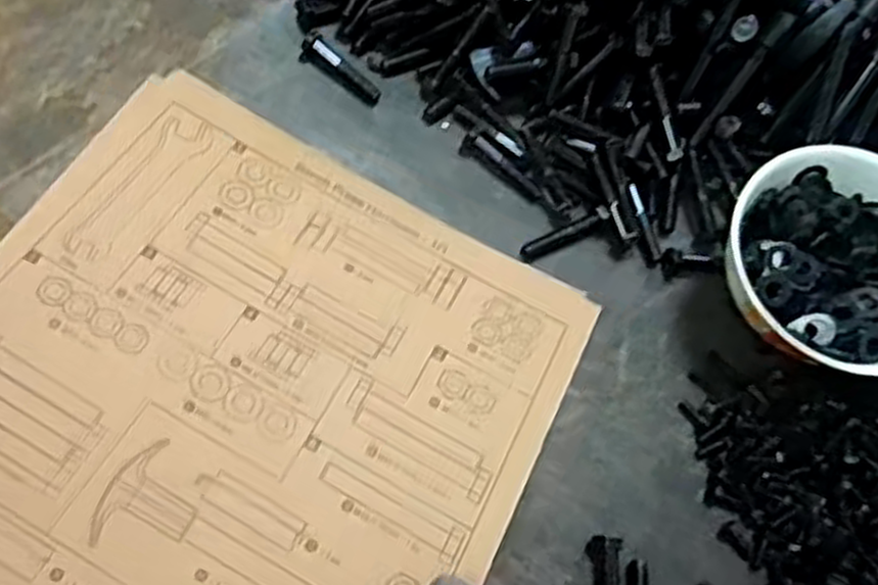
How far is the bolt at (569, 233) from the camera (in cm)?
48.8
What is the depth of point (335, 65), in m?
0.51
